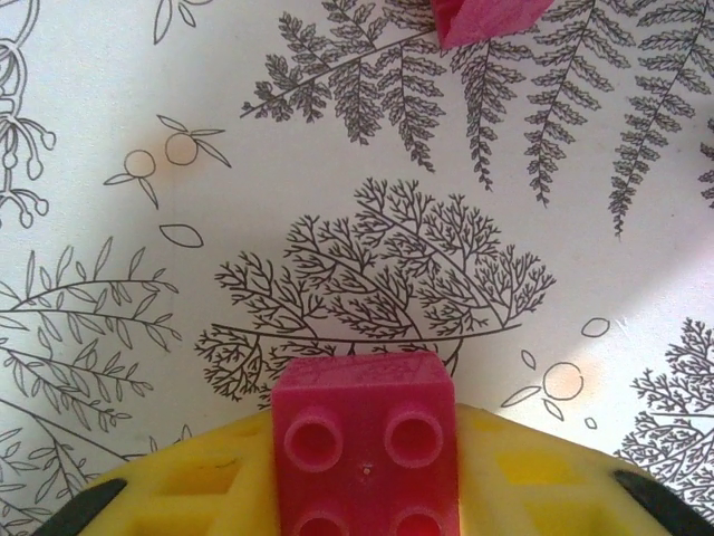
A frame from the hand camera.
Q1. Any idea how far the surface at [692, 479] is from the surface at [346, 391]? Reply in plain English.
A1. 8.6 centimetres

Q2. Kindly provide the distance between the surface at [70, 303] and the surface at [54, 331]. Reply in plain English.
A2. ~0.7 centimetres

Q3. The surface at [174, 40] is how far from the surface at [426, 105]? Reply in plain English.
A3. It comes to 5.3 centimetres.

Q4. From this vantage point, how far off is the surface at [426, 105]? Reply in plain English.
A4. Roughly 9.0 centimetres from the viewpoint.

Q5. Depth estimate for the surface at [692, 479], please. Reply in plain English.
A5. Roughly 9.8 centimetres from the viewpoint.

